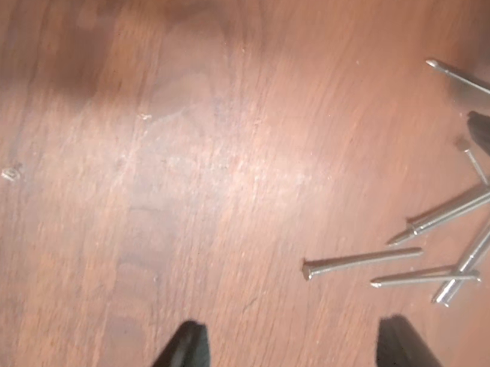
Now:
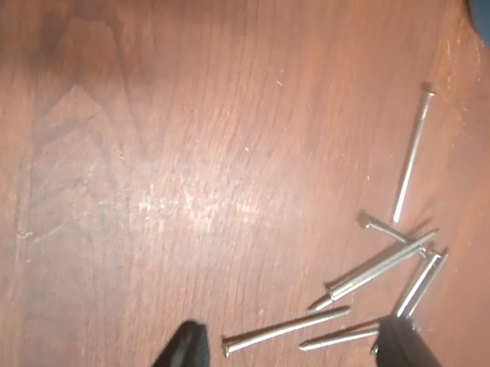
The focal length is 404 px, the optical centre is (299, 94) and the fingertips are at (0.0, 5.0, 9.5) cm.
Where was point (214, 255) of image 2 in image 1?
[310, 172]
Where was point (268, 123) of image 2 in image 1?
[382, 38]
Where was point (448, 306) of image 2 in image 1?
out of view
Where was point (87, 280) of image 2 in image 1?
[193, 177]
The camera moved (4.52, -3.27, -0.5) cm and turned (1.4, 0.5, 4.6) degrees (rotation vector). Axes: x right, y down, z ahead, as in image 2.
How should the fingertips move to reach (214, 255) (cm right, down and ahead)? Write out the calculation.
In image 1: (310, 172)
Lens distortion: small
Corrected for the turn = (310, 172) rotated by (-1.4, -0.5, -4.6) degrees = (313, 181)
Parallax in x = 313 - 214 = 99 px
Pixels from centre = 313 - 299 = 14 px
Depth = (focal length × move right - pixels from centre × move ahead) / parallax = (404 × 4.52 - 14 × (-0.5)) / 99 = (1826.08 - (-7)) / 99 = 1833.08 / 99 = 18.5 cm
Right of the camera ≈ -3.9 cm
Down from the camera ≈ 7.0 cm
Offset = (right, down, depth) - fingertips = (-3.9, 7.0, 18.5) - (0.0, 5.0, 9.5) = (-3.9, 2.0, 9.0) cm
If I closed now, would that point be between the fingertips? no
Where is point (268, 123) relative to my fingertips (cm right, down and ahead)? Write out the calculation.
In image 1: (382, 38)
Lens distortion: small
Corrected for the turn = (382, 38) rotated by (-1.4, -0.5, -4.6) degrees = (374, 42)
Parallax in x = 374 - 268 = 106 px
Pixels from centre = 374 - 299 = 75 px
Depth = (focal length × move right - pixels from centre × move ahead) / parallax = (404 × 4.52 - 75 × (-0.5)) / 106 = (1826.08 - (-37.5)) / 106 = 1863.58 / 106 = 17.6 cm
Right of the camera = (x - centre x) × depth / focal length = (268 - 299) × 17.6 / 404 = -1.4 cm
Down from the camera = (y - centre y) × depth / focal length = (123 - 94) × 17.6 / 404 = 1.3 cm
Offset = (right, down, depth) - fingertips = (-1.4, 1.3, 17.6) - (0.0, 5.0, 9.5) = (-1.4, -3.7, 8.1) cm
If I closed now, would that point be between the fingertips? no
